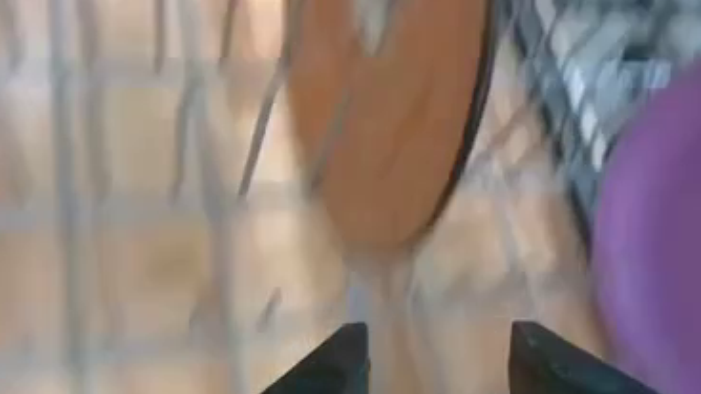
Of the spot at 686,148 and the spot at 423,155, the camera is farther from the spot at 686,148.
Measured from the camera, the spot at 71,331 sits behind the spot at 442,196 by 109 mm.
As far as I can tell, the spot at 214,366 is 311 mm from the camera.
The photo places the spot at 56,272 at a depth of 318 mm.
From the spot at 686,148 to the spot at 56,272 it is 322 mm.
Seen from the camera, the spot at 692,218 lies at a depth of 309 mm.
